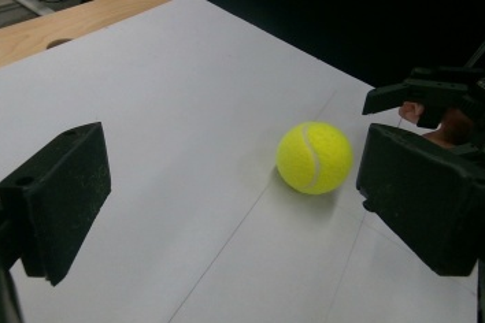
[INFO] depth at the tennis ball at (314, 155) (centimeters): 24.7
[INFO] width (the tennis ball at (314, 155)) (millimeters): 64
